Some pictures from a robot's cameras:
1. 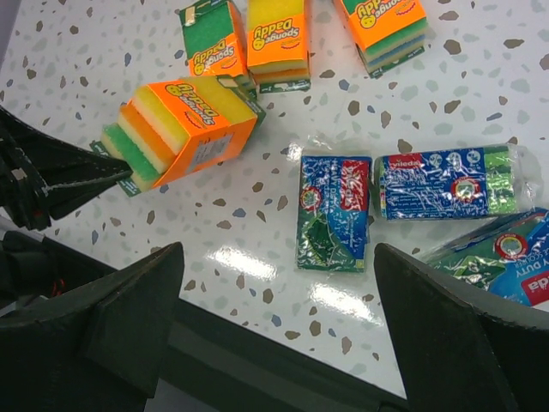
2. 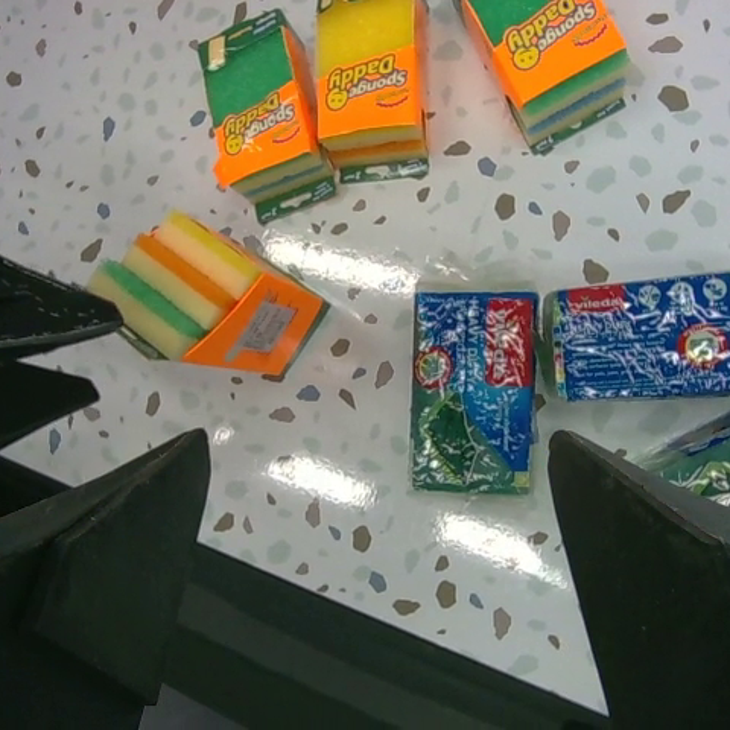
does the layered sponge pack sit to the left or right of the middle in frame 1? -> left
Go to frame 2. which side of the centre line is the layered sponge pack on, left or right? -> left
